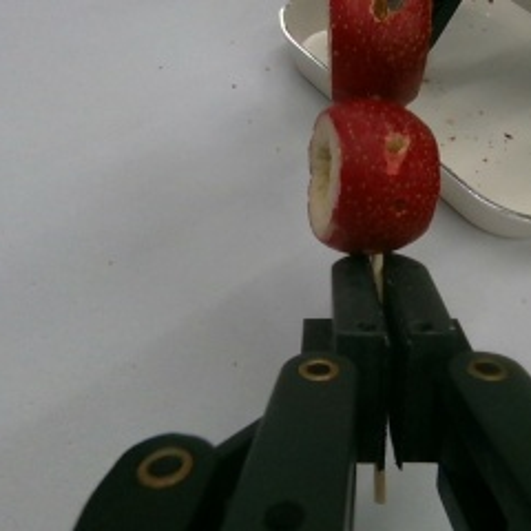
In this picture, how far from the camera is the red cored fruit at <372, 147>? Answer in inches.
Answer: about 3.2 inches
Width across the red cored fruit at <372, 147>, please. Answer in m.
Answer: about 0.024 metres
